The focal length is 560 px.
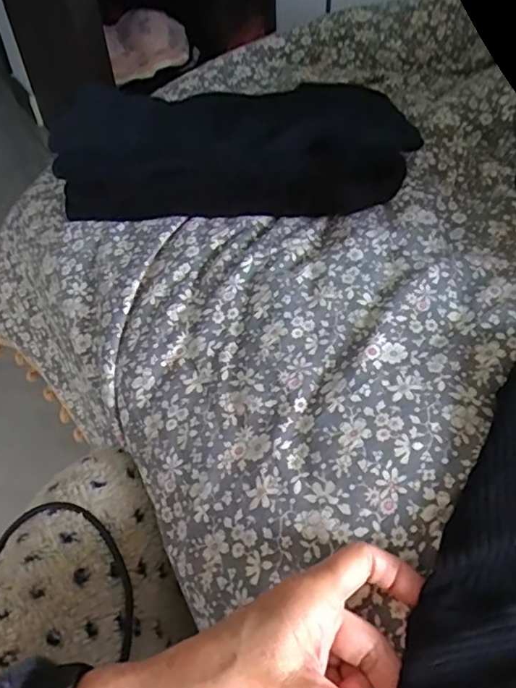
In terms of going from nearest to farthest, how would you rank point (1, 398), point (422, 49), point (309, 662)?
point (309, 662) → point (422, 49) → point (1, 398)

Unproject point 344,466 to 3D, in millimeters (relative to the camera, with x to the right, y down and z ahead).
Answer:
(49, 69, 319)

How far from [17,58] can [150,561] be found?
6.597 ft

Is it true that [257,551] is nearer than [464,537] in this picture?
No

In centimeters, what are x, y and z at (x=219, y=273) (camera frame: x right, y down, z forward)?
(-3.0, -5.5, 44.1)

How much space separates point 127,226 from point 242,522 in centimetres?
28.9

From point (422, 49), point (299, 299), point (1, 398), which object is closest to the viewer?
point (299, 299)

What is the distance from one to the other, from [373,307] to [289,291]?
0.06m

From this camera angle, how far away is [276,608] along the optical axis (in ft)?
0.81

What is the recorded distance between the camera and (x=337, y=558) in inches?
10.97

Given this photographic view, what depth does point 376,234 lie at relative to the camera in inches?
17.12

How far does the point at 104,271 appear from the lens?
0.47 meters

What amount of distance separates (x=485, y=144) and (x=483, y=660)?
17.39 inches

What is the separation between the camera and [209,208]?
0.49 meters

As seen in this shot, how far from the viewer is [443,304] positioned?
0.39 m

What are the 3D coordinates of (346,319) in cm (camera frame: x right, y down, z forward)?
(6.0, -1.7, 38.7)

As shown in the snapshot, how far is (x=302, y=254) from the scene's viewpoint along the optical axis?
0.44 m

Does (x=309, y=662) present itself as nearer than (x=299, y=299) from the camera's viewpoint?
Yes

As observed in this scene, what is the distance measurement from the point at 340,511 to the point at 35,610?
205mm

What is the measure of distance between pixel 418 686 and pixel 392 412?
139 millimetres

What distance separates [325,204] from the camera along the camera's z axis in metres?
0.47

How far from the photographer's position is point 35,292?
21.35 inches
